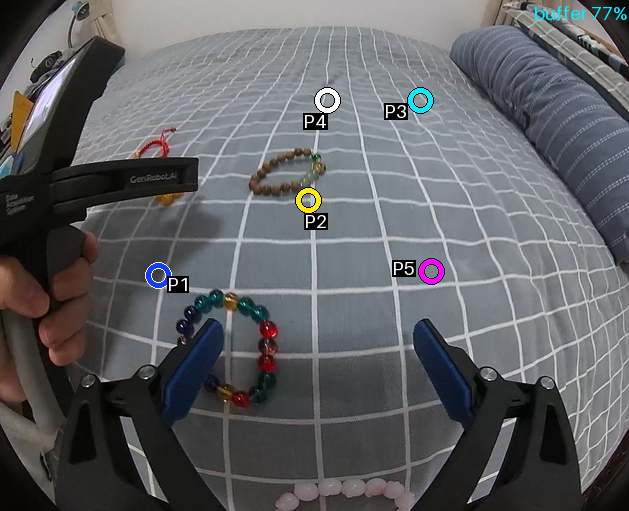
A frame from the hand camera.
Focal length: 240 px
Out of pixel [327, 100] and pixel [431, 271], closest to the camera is pixel [431, 271].
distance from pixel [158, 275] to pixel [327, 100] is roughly 32.8cm
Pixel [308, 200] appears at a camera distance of 18.1cm.
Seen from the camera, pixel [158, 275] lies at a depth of 13.8cm.
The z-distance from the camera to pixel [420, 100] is 36.2cm.
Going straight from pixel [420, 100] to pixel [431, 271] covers 38.7cm.
